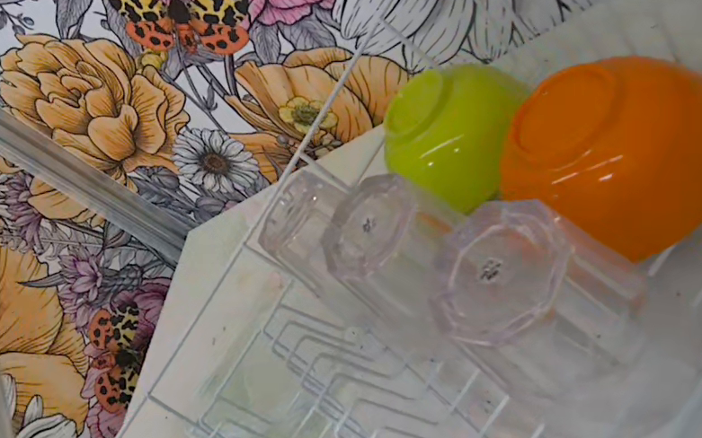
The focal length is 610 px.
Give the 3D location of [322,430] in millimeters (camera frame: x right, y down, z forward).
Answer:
(-27, 156, 479)

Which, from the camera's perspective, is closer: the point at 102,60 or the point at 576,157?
the point at 576,157

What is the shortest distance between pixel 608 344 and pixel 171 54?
1.693 ft

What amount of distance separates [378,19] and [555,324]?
370mm

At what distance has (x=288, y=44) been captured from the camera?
23.72 inches

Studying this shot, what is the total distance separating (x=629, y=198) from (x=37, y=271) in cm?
72.3

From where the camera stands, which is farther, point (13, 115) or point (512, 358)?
point (13, 115)

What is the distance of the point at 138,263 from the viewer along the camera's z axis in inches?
34.84

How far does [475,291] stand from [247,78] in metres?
0.436

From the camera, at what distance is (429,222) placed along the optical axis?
345mm

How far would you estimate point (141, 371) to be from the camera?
77.4 cm

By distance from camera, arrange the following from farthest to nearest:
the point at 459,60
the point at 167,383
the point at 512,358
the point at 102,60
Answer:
the point at 167,383
the point at 102,60
the point at 459,60
the point at 512,358

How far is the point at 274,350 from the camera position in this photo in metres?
0.577

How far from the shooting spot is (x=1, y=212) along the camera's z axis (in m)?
0.751

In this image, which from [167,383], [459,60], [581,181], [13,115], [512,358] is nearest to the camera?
[512,358]

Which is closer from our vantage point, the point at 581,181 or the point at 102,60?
the point at 581,181

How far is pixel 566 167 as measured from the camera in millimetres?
331

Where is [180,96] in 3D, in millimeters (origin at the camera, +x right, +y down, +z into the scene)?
(-204, -134, 687)

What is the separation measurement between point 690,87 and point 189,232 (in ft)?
2.269

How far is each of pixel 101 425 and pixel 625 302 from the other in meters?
0.717

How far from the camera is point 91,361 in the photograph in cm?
79.2

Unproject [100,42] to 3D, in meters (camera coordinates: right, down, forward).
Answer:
(-0.283, -0.186, 0.638)

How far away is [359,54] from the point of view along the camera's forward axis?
60.1cm
